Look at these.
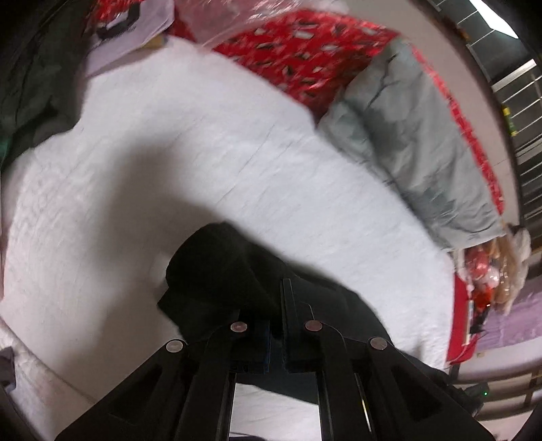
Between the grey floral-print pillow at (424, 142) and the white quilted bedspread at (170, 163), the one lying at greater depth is the grey floral-print pillow.
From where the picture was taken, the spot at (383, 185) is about 424 millimeters away.
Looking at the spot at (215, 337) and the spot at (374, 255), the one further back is the spot at (374, 255).
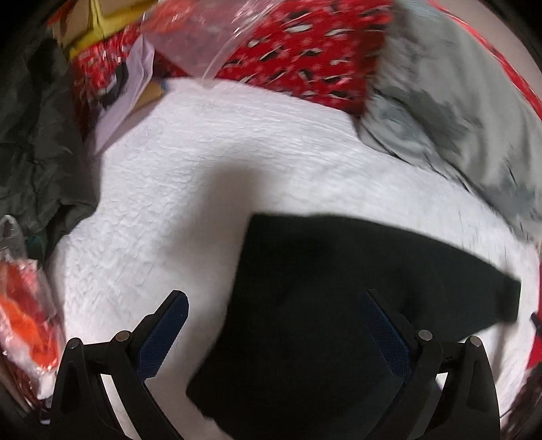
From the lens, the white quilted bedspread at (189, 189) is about 237 millimeters away.
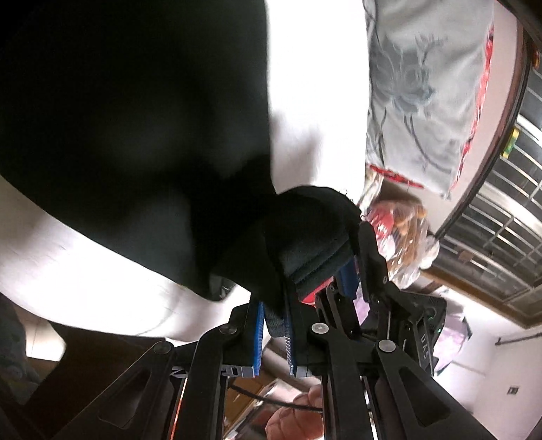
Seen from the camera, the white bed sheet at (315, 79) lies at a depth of 102 millimeters.
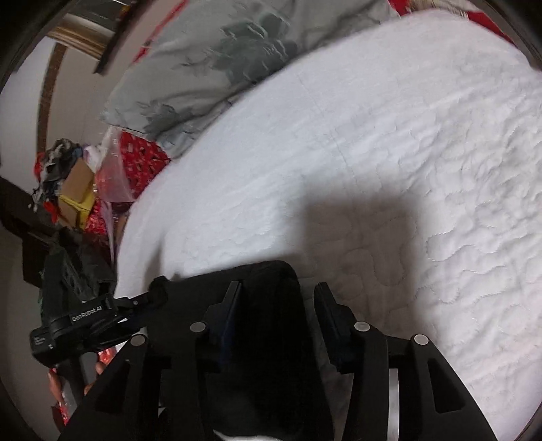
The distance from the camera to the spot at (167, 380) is 46 millimeters.
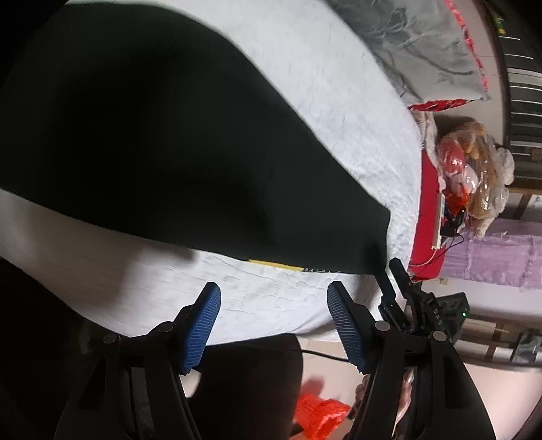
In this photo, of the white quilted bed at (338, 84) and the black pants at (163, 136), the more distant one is the white quilted bed.
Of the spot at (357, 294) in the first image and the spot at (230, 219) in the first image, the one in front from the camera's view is the spot at (230, 219) in the first image.
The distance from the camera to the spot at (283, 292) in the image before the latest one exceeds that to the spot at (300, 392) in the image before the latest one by 36 millimeters.
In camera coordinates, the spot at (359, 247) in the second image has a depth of 211 millimeters.
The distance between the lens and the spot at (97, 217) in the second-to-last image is 738 millimeters.
